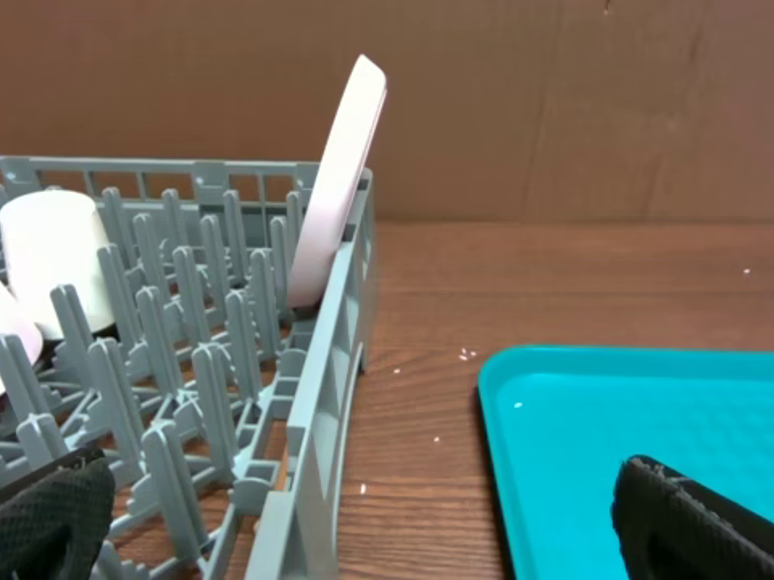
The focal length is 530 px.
> lateral offset of the teal tray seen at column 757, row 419 from the gripper fingers?
0.254 metres to the right.
> Along the gripper's pointing direction, how far is the fingertip plane from the teal tray?
Around 0.195 metres.
